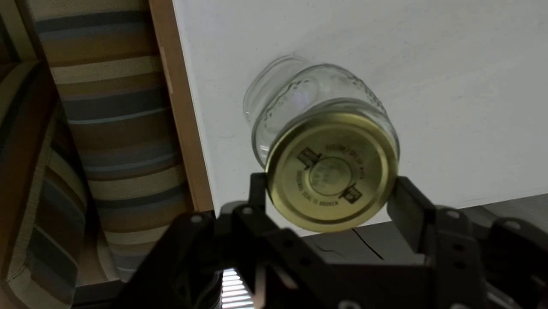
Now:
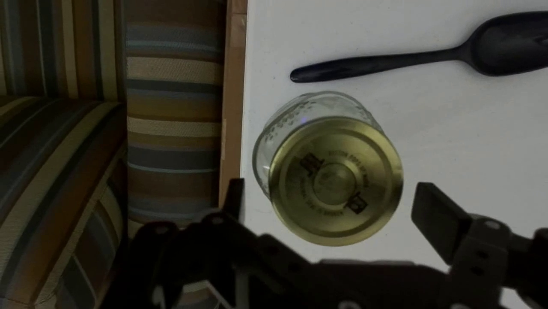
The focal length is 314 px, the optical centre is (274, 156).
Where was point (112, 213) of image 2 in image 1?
[67, 178]
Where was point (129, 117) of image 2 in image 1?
[52, 68]
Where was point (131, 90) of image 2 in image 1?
[44, 35]
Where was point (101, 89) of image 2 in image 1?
[13, 50]
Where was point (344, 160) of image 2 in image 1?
moved
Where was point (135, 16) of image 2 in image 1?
out of view
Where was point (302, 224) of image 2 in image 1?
moved
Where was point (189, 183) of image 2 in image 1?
[141, 128]
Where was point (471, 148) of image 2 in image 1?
[420, 29]
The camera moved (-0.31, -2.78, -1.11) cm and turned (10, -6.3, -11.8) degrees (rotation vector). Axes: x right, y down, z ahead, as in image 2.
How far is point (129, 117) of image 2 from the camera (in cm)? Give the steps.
In image 1: (52, 68)
Lens distortion: small
With the camera's turn undone = (52, 68) rotated by (-10, 6.3, 11.8) degrees = (122, 93)
Disparity in y = 93 - 117 = -24 px
Pixels from centre = 93 - 156 = -63 px
Depth = (focal length * move down - pixels from centre * move ahead) / disparity = (314 * (-2.78) - (-63) * (-1.11)) / (-24) = (-872.92 - 69.93) / (-24) = -942.85 / (-24) = 39.3 cm
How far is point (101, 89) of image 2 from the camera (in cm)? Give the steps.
In image 1: (13, 50)
Lens distortion: small
With the camera's turn undone = (13, 50) rotated by (-10, 6.3, 11.8) degrees = (96, 72)
Disparity in y = 72 - 89 = -17 px
Pixels from centre = 72 - 156 = -84 px
Depth = (focal length * move down - pixels from centre * move ahead) / disparity = (314 * (-2.78) - (-84) * (-1.11)) / (-17) = (-872.92 - 93.24) / (-17) = -966.16 / (-17) = 56.8 cm
